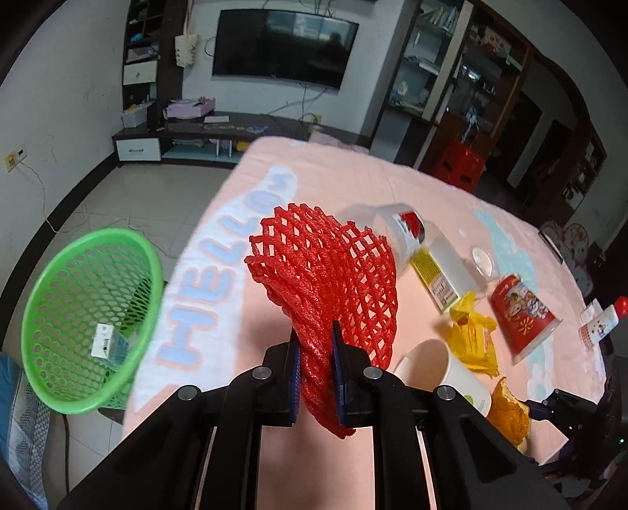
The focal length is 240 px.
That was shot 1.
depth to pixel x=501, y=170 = 129.0 inches
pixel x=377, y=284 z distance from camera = 5.5 inches
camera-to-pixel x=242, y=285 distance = 9.3 inches
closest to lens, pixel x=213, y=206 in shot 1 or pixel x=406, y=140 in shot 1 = pixel x=213, y=206 in shot 1
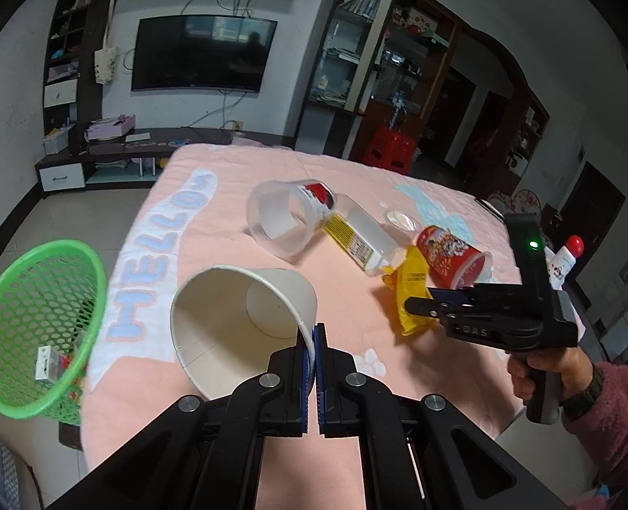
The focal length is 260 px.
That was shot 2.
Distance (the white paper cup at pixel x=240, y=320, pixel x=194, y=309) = 1.5 inches
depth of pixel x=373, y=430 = 2.2 inches
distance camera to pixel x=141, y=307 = 8.1 inches
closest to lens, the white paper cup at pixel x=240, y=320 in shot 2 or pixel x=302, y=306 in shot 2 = pixel x=302, y=306 in shot 2
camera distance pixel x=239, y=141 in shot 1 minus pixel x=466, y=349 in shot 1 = 50.8 inches
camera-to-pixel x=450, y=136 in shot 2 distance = 164.9 inches
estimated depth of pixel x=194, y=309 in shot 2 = 4.9 inches
